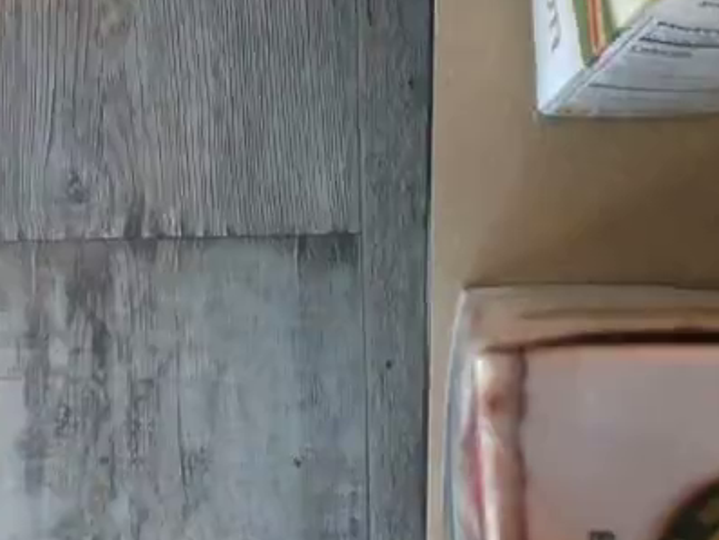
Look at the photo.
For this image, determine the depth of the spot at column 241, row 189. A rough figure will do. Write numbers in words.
Thirty-nine centimetres
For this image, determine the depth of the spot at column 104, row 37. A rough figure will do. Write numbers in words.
Thirty-nine centimetres
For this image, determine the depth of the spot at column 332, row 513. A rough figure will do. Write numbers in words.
Thirty-nine centimetres
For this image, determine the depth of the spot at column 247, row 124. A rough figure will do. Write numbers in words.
Thirty-nine centimetres
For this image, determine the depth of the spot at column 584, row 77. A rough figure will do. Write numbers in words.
Twenty-four centimetres
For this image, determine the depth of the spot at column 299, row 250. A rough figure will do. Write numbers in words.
Thirty-nine centimetres
